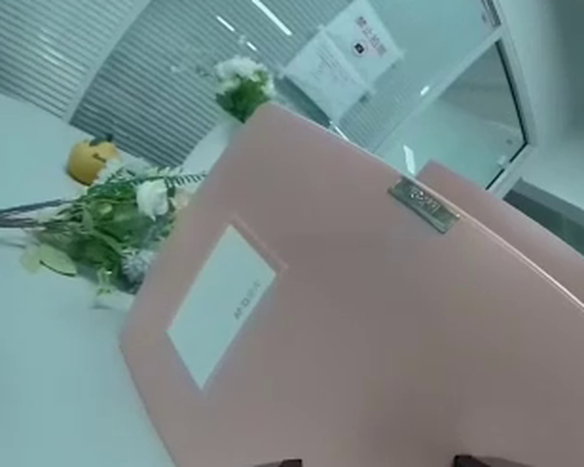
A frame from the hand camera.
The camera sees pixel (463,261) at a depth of 9.0 cm.
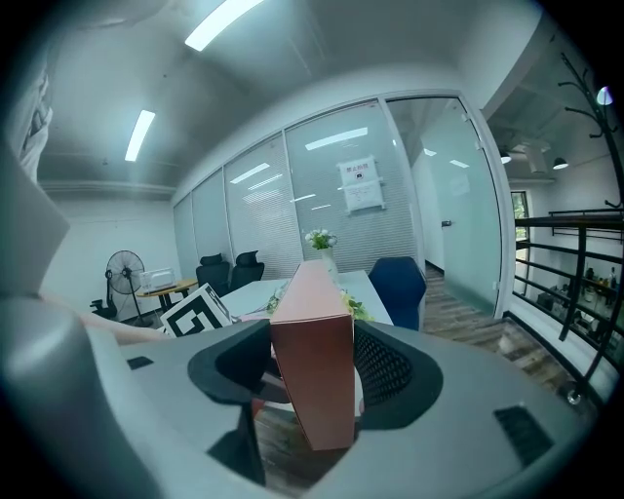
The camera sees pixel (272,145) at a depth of 154.0 cm.
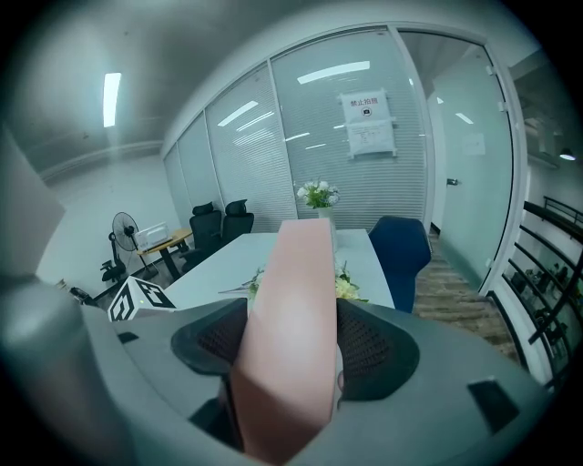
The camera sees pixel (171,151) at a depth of 210.8 cm.
